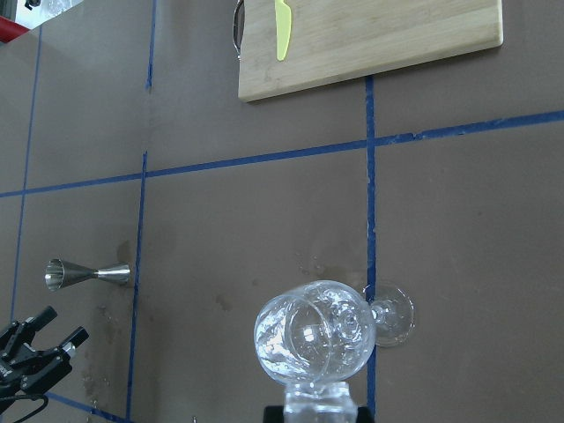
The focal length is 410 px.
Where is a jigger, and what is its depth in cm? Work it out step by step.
Position in the image: (63, 273)
Edge pixels: (45, 275), (129, 275)
Apparent size = 129 − 45 = 84 px
True size ≈ 12.4 cm
Distance from the camera = focal length × true size / apparent size = 410 × 12.4 / 84 = 60.5 cm
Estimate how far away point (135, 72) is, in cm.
73.7
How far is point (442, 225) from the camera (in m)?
0.424
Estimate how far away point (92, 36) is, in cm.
83.0
